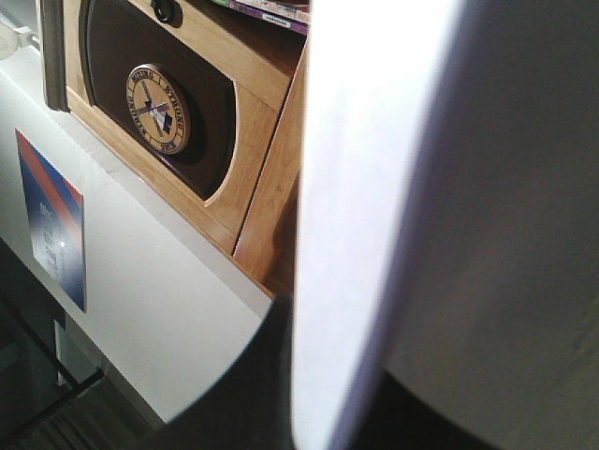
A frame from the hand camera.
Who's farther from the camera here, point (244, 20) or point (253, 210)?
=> point (253, 210)
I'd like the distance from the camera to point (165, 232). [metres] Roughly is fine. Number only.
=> 0.96
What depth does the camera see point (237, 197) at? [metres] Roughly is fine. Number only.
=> 0.78
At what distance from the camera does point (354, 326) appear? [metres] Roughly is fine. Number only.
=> 0.06
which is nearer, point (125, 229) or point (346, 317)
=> point (346, 317)
